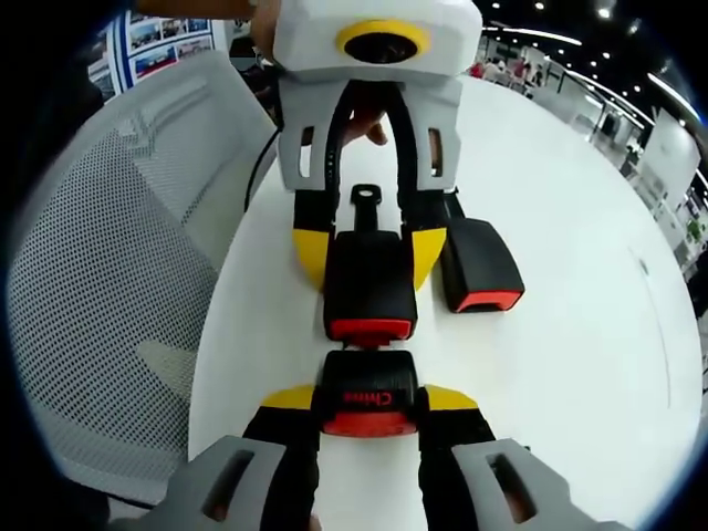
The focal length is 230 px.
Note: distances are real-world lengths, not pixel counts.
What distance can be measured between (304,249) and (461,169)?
9.49 inches

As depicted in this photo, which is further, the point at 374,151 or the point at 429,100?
the point at 374,151

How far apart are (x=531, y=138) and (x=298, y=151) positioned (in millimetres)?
609

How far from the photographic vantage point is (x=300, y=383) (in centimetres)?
13.2

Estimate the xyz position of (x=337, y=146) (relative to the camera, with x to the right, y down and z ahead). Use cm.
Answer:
(-1.3, -7.1, 11.8)

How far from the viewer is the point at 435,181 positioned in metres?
0.126

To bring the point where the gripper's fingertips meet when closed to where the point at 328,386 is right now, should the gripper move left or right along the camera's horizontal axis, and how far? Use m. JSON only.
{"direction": "left", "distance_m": 0.021}

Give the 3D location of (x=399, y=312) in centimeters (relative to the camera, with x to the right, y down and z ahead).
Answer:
(2.2, 2.2, 12.9)

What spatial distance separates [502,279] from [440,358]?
6.8 centimetres

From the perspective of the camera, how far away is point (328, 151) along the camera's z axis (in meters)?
0.113

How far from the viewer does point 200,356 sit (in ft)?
0.450

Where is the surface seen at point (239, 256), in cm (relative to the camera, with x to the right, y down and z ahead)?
(-10.8, -1.6, 18.8)

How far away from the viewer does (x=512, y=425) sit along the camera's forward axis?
0.360ft

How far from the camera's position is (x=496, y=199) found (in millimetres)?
234

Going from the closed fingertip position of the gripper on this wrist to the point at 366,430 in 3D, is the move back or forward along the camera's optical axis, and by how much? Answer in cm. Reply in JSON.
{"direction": "back", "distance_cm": 3.1}

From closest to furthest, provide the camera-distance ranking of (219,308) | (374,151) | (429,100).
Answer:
(429,100) → (219,308) → (374,151)

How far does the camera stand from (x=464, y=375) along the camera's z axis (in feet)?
0.438

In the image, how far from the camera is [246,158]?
258mm

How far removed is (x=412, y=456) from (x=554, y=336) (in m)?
0.148

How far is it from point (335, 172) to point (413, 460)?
0.176 metres

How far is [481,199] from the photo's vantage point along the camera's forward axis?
0.763 ft

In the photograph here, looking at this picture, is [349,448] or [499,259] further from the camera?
[499,259]

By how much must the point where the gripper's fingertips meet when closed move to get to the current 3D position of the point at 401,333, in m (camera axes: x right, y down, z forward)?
(0.019, -0.027, 0.008)

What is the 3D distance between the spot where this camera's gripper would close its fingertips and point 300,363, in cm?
4.6

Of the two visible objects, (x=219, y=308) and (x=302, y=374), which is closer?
(x=302, y=374)

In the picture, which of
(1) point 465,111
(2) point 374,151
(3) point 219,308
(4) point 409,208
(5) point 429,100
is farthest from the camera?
(1) point 465,111

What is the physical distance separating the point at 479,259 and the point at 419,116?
10.1 cm
